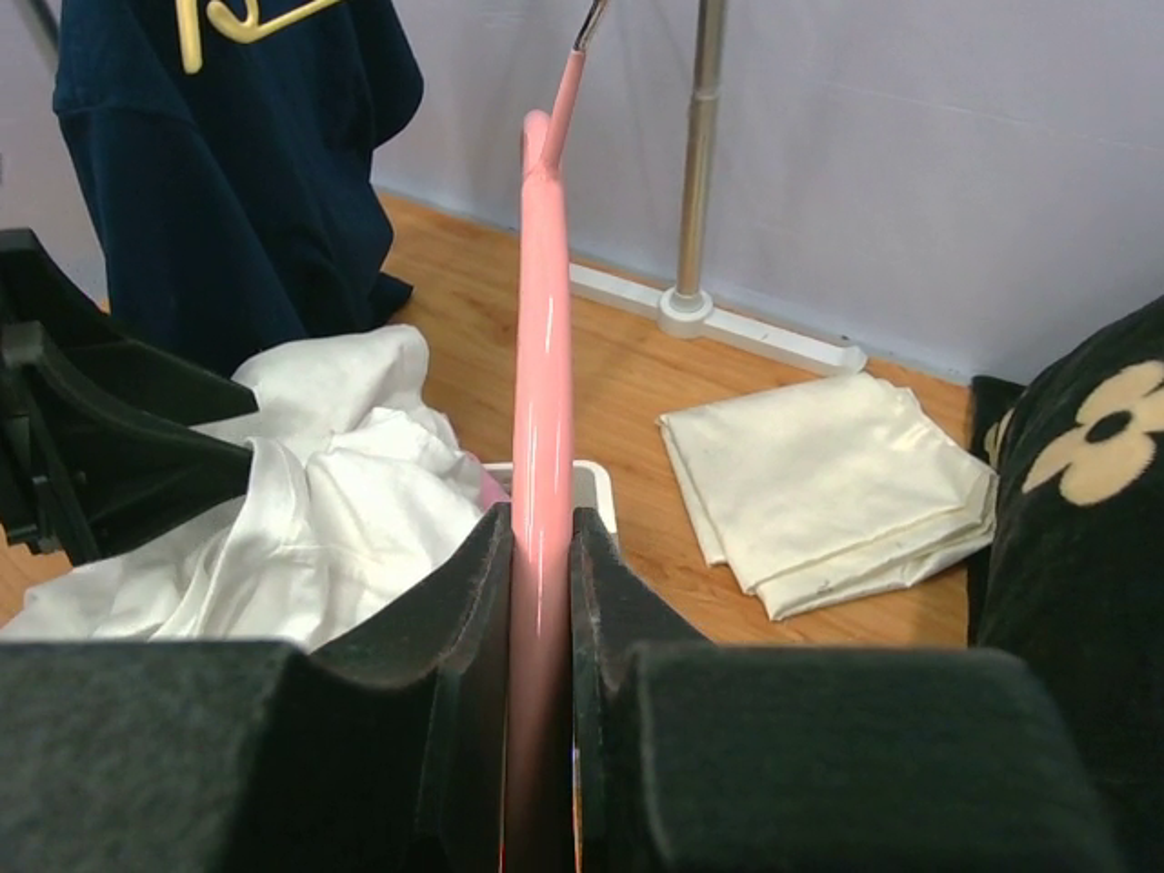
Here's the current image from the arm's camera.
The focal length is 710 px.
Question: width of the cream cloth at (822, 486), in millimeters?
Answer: 236

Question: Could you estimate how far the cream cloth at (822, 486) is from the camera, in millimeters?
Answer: 586

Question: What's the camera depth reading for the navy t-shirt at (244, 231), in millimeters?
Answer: 384

